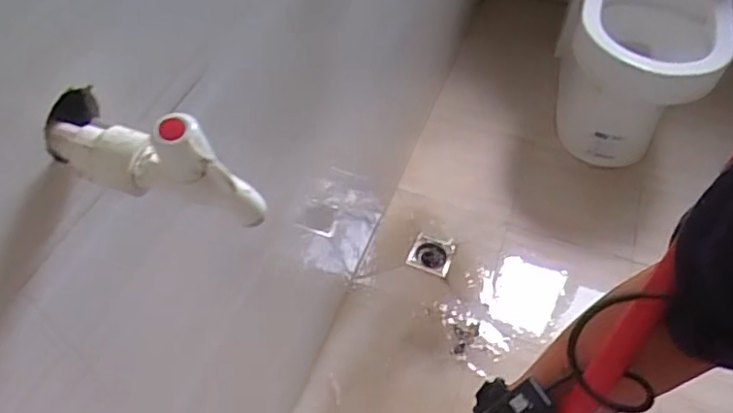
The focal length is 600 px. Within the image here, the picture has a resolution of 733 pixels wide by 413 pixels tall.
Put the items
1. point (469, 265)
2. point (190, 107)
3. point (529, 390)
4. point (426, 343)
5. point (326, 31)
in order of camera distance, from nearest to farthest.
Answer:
1. point (529, 390)
2. point (326, 31)
3. point (190, 107)
4. point (426, 343)
5. point (469, 265)

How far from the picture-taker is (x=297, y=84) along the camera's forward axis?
1.092 m

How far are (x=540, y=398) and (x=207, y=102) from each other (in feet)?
2.901

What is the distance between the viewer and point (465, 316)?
131.2 centimetres

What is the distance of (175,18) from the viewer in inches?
31.43

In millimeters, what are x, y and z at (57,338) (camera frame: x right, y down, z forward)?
(-213, 91, 415)

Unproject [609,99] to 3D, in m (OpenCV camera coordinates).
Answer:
(0.548, -0.242, 1.358)

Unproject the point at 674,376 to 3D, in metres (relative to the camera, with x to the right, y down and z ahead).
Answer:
(0.231, 0.128, 0.453)

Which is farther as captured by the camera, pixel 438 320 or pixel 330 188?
pixel 330 188

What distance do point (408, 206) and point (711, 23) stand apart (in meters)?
0.825

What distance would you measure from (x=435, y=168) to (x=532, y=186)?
249mm

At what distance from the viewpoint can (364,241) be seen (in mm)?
1420

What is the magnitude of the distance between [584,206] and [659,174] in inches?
8.58

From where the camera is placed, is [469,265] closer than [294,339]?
No

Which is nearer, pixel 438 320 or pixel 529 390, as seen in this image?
pixel 529 390

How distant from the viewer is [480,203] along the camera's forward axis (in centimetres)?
154.5

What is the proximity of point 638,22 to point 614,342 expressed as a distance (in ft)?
3.792

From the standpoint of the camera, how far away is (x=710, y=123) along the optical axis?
1.465 metres

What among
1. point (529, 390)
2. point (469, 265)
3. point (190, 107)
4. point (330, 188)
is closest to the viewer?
point (529, 390)

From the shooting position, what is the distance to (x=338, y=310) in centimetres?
130.8

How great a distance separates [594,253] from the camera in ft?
4.861

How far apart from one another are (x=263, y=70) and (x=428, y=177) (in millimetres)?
653

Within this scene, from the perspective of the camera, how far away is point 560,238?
1496 mm
